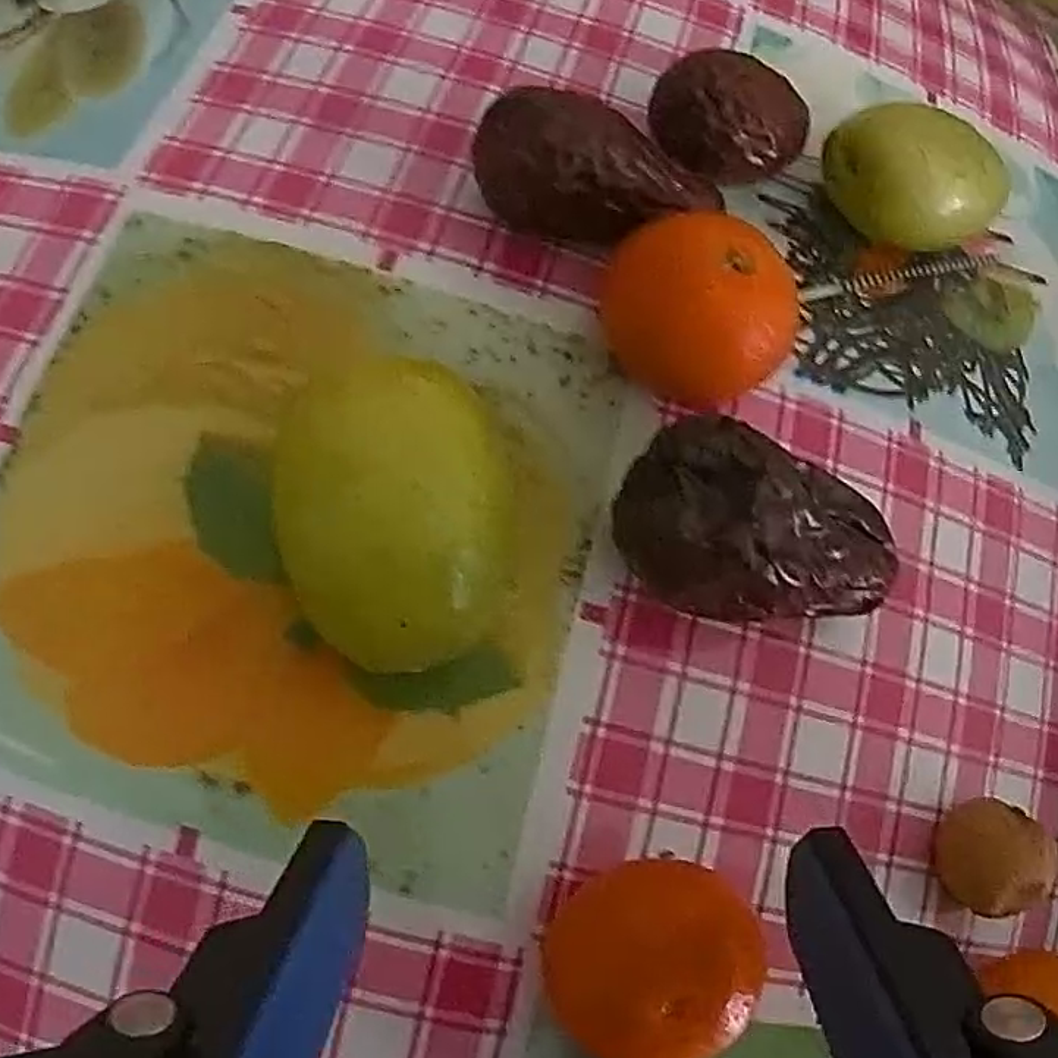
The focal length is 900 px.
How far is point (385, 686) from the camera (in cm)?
14.3
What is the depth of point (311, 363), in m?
0.15
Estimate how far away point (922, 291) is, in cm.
19.5
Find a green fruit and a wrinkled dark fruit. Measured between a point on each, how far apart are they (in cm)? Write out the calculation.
Green fruit: at (393, 479), depth: about 12.0 cm
Wrinkled dark fruit: at (737, 531), depth: about 13.3 cm
Offset in the image plane: about 4.9 cm
Depth offset = 13.3 - 12.0 = 1.3 cm
Straight-line distance = sqrt(offset in the image plane^2 + depth offset^2) = sqrt(4.9^2 + 1.3^2) = 5.1 cm
